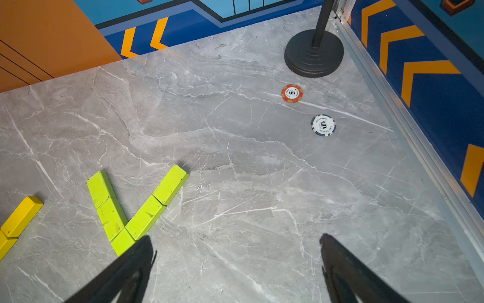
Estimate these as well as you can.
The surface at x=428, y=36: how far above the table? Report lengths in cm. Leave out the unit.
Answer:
5.1
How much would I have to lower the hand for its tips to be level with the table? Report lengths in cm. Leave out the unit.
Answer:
17.8
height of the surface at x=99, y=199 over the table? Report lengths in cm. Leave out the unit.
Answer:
1.5
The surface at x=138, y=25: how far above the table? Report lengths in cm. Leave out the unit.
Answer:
5.6
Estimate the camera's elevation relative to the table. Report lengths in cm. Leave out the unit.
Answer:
28.4
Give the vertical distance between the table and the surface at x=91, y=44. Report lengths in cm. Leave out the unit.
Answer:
4.7
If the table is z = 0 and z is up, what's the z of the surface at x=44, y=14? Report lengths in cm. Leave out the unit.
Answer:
12.3
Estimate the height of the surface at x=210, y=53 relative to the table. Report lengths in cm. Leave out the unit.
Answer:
0.0
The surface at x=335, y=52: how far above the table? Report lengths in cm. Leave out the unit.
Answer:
1.5
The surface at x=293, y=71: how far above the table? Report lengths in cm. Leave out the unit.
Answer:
0.0
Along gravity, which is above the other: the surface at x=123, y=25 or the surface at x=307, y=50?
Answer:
surface at x=123, y=25
